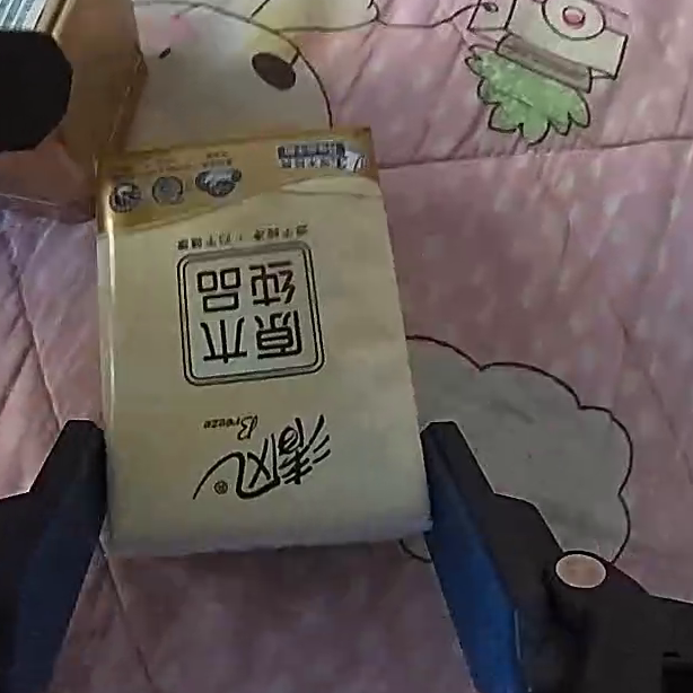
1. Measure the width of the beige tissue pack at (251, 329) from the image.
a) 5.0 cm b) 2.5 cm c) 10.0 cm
a) 5.0 cm
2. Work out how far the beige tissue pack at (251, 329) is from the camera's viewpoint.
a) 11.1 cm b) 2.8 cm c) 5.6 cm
a) 11.1 cm
